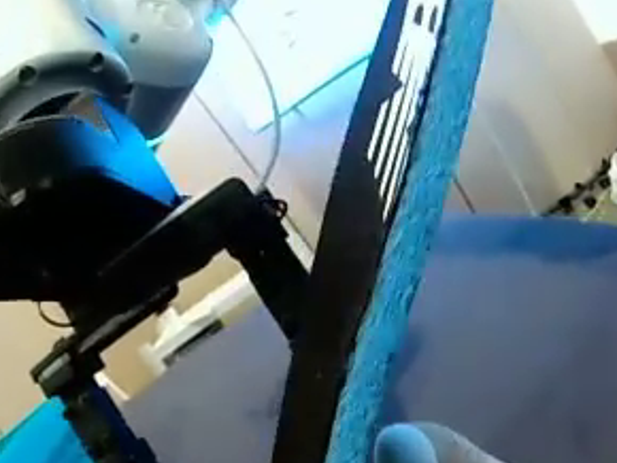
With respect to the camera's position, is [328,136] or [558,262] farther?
[328,136]

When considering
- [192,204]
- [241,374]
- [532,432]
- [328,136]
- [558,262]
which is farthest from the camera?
[328,136]

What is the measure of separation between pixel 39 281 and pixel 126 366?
2.51 meters

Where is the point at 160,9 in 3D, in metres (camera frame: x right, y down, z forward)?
(-0.103, -0.172, 0.296)

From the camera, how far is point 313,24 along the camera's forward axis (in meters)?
1.73

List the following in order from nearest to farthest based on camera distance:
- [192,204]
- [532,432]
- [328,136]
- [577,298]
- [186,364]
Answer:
1. [192,204]
2. [532,432]
3. [577,298]
4. [186,364]
5. [328,136]

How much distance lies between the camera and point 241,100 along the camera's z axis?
1.88m

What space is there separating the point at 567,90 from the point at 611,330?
249.4 cm

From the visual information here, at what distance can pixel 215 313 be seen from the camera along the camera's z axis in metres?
1.74

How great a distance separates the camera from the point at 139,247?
0.546 feet

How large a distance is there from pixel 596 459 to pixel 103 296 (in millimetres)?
240

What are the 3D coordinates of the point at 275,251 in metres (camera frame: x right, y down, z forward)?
(-0.013, 0.008, 0.177)

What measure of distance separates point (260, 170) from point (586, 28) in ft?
7.14

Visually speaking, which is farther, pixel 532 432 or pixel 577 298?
pixel 577 298

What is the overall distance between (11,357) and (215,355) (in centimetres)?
198.0

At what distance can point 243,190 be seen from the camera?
0.17m

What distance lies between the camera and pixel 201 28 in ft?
1.03

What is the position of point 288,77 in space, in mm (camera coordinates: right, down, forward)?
(-73, -652, 1813)

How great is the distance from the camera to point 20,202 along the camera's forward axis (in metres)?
0.11

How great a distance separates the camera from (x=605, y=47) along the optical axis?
2203 millimetres

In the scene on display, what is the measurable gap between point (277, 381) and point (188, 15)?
396 millimetres

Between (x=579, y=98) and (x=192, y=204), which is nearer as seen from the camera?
(x=192, y=204)

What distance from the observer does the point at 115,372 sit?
233.6 cm
